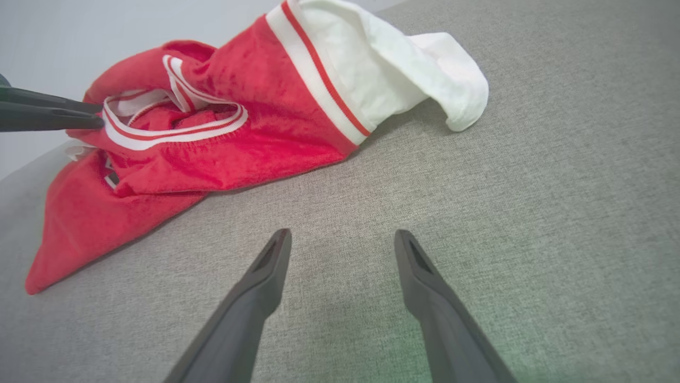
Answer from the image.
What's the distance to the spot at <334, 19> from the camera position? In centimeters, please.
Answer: Close to 12.9 cm.
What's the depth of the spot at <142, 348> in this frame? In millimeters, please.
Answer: Roughly 152 mm.
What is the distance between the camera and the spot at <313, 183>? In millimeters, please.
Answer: Its depth is about 174 mm.
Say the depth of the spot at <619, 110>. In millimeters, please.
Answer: The camera is 144 mm from the spot at <619, 110>.
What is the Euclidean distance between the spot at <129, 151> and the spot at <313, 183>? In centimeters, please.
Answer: roughly 13.7 cm
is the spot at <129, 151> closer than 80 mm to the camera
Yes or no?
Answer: No.
